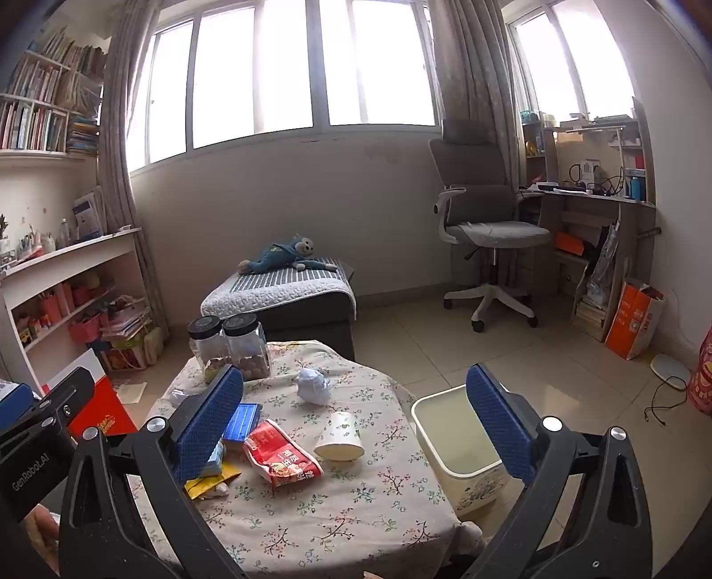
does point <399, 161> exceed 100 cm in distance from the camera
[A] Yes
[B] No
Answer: A
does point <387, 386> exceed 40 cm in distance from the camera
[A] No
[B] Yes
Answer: B
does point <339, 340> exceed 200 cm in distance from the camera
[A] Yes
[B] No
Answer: B
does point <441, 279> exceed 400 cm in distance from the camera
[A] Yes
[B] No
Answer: B
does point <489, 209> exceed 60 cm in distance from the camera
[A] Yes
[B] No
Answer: A
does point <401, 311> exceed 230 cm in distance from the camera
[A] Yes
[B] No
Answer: B
